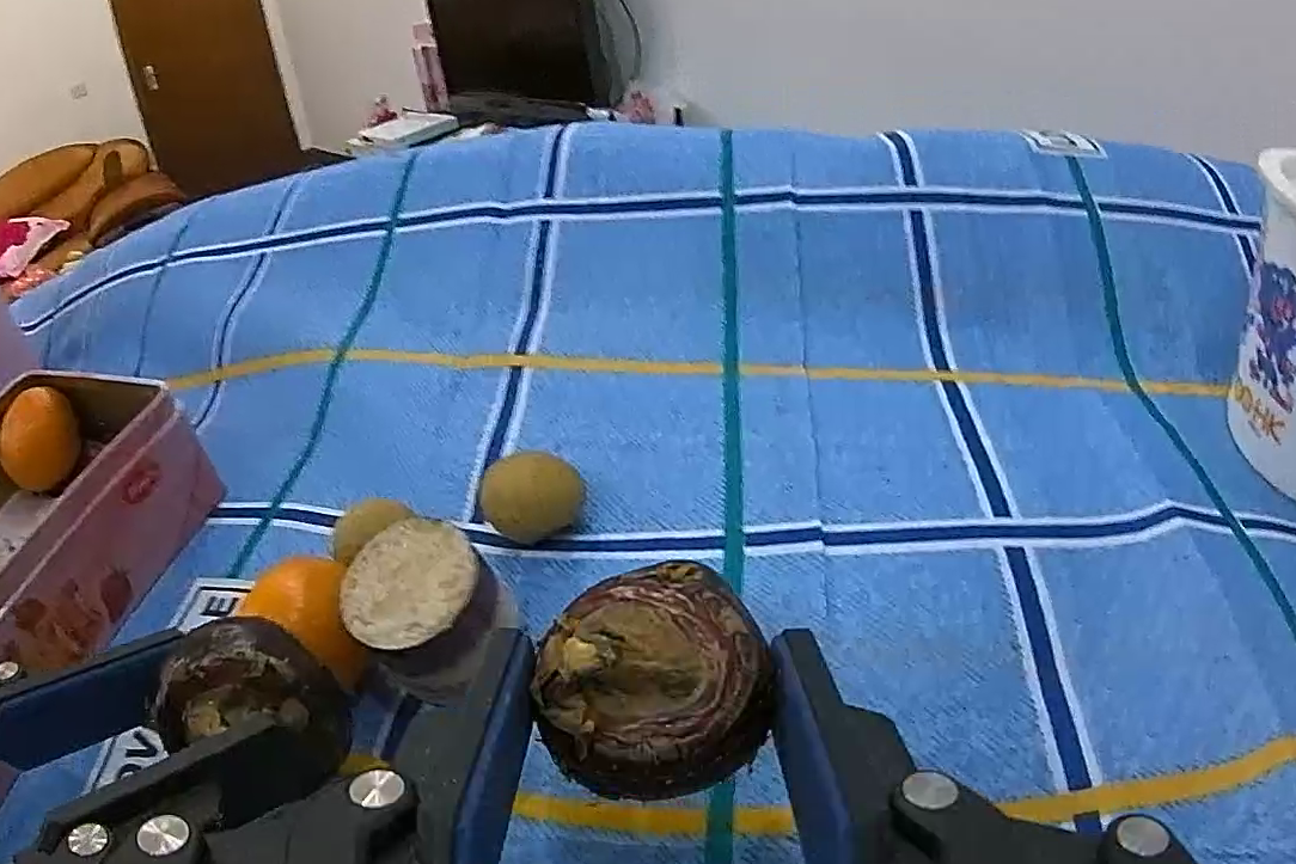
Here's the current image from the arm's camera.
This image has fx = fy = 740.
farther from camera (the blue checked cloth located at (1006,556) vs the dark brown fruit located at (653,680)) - the blue checked cloth
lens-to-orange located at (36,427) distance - 24.0 centimetres
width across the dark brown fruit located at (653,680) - 3.7 centimetres
